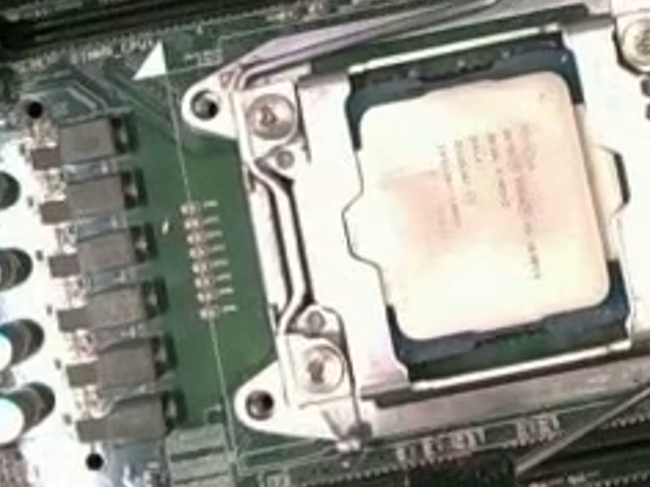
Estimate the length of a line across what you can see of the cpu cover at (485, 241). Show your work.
Physical span ≈ 7.5 cm
Opposite edges: (431, 11), (526, 410)
Apparent span = √((526 - 431)² + (410 - 11)²) = 410 px
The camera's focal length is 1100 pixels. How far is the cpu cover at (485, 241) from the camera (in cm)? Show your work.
Depth = focal length · physical span / apparent span = 1100 · 7.5 / 410 = 20.1 cm
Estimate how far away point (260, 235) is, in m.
0.20
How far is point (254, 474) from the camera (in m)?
0.20
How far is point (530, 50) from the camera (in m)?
0.20
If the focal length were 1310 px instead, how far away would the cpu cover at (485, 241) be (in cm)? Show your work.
Depth = focal length · physical span / apparent span = 1310 · 7.5 / 410 = 24.0 cm
